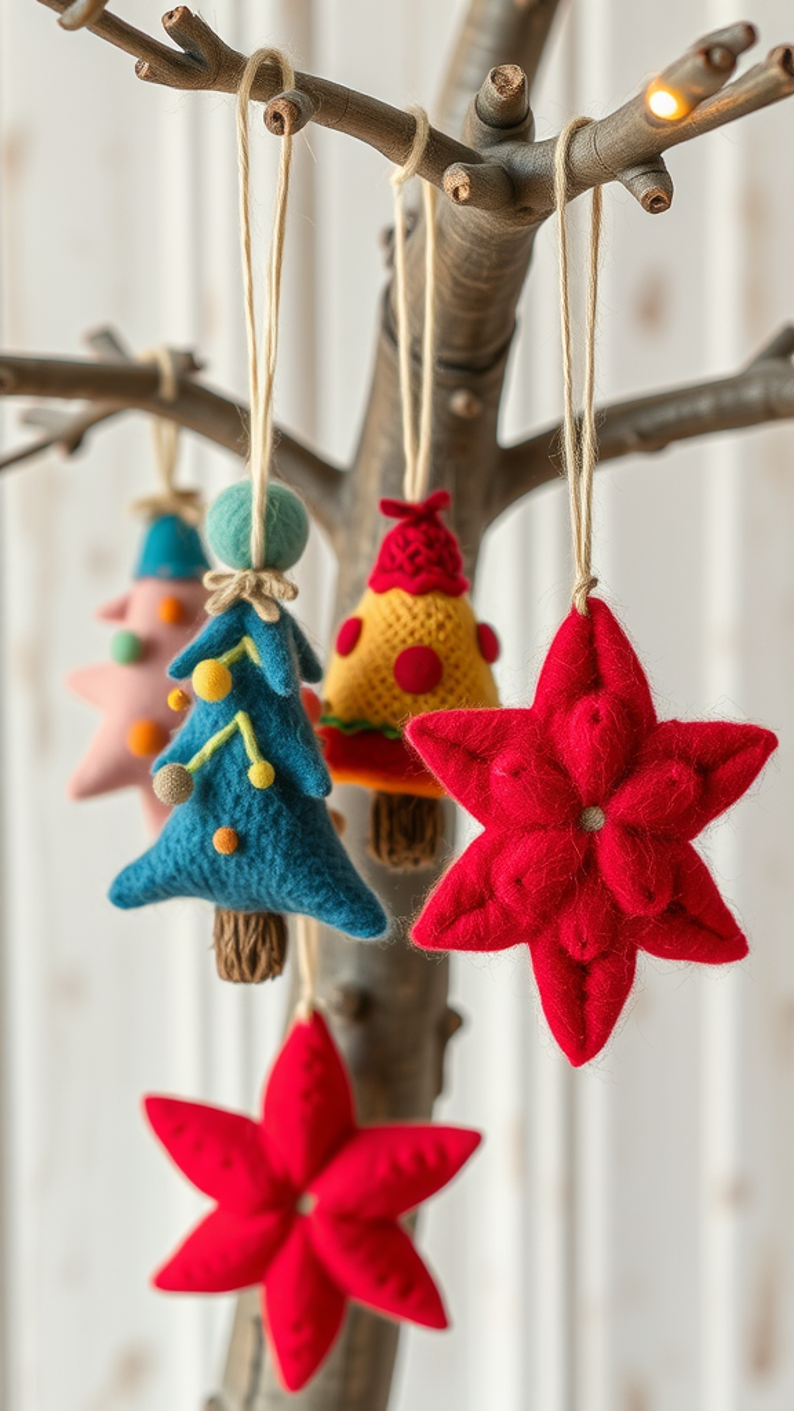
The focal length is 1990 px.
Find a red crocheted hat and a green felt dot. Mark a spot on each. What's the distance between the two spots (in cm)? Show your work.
Red crocheted hat: at (418, 550), depth: about 46.1 cm
Green felt dot: at (240, 527), depth: about 44.2 cm
Offset across the image: about 4.0 cm
Depth offset = 46.1 - 44.2 = 1.9 cm
Straight-line distance = sqrt(offset across the image^2 + depth offset^2) = sqrt(4.0^2 + 1.9^2) = 4.4 cm
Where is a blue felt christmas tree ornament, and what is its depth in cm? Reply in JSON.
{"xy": [250, 761], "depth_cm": 43.0}
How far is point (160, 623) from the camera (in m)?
0.54
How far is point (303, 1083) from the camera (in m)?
0.50
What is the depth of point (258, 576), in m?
0.44
